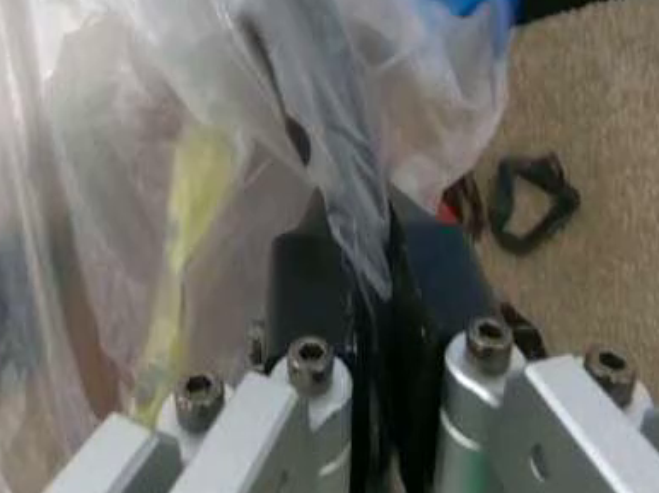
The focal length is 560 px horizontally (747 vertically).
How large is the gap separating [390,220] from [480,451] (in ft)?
0.126

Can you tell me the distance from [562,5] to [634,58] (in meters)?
0.066

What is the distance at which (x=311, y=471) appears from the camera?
0.269 ft

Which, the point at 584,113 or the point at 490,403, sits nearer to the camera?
the point at 490,403

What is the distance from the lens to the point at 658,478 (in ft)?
0.214

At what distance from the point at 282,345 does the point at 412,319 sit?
0.076 ft

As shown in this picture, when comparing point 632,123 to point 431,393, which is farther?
point 632,123

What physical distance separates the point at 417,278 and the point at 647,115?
41.6 cm

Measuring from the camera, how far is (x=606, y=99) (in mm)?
451

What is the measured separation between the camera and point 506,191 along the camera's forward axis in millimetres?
461

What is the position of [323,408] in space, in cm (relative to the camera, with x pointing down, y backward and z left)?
(1.8, -8.2, 0.1)

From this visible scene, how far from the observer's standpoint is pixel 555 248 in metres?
0.433

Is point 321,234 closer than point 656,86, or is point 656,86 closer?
point 321,234

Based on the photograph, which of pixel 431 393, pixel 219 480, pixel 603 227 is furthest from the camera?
pixel 603 227

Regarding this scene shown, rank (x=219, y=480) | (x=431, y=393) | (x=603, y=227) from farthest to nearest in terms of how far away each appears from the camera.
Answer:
1. (x=603, y=227)
2. (x=431, y=393)
3. (x=219, y=480)

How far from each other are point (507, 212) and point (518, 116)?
0.218ft

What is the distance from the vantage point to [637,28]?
456 millimetres

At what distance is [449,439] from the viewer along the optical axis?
0.089 metres

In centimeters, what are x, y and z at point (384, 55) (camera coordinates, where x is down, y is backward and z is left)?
(-3.0, -11.5, -1.1)

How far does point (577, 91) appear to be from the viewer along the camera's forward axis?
1.514ft

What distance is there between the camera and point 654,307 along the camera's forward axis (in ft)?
1.294

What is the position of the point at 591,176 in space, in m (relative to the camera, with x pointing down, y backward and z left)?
(-0.041, -0.438, -0.202)

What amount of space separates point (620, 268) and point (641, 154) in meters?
0.072
